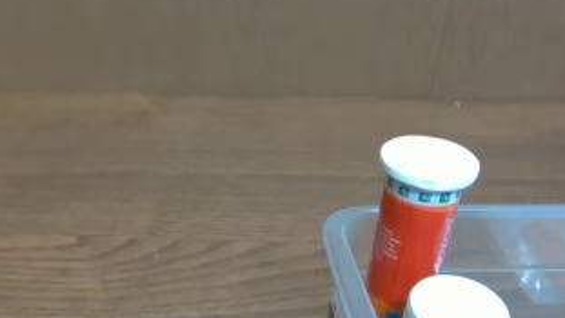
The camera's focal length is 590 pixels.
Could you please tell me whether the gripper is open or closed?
Can't tell; no gripper clearly visible
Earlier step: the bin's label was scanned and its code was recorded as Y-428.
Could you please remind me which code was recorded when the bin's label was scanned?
Y-428
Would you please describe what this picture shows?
A red cylindrical container with a white lid stands in a clear plastic bin, with another white round top in front of it, on a brown wood-grain surface.
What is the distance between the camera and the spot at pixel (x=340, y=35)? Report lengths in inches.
24 inches.
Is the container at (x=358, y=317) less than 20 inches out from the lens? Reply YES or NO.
YES.
